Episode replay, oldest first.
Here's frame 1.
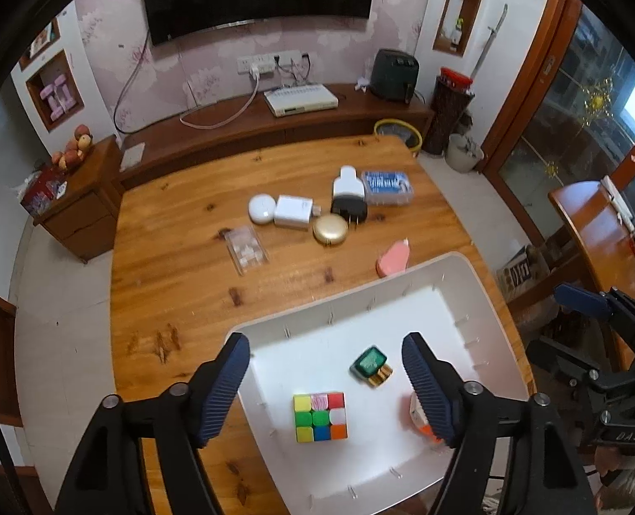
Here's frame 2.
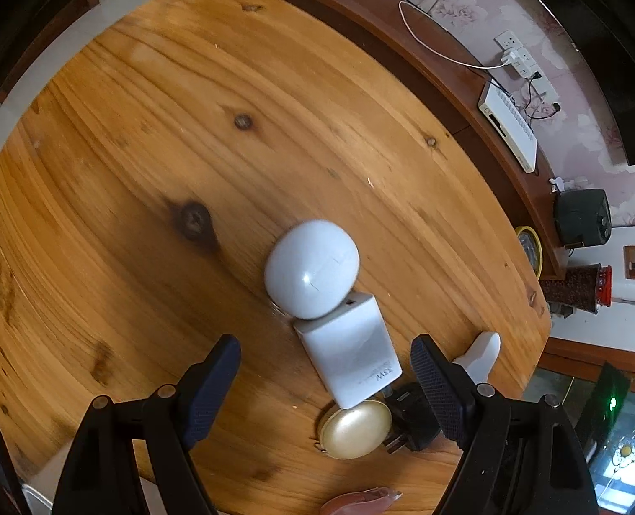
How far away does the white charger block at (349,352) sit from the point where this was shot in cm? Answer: Around 12.8 cm
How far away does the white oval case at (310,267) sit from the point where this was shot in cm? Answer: Around 12.8 cm
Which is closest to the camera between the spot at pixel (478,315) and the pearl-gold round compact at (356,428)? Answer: The pearl-gold round compact at (356,428)
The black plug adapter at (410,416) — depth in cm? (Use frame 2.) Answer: Around 14.6 cm
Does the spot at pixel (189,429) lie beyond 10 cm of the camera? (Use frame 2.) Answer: No
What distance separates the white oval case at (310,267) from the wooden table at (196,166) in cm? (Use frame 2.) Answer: Around 8.9 cm
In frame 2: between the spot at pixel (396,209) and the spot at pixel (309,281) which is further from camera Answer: The spot at pixel (396,209)
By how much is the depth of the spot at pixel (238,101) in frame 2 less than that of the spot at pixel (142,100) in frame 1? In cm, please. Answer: 78.2 cm
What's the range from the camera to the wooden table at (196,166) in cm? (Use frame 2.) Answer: Around 13.2 cm
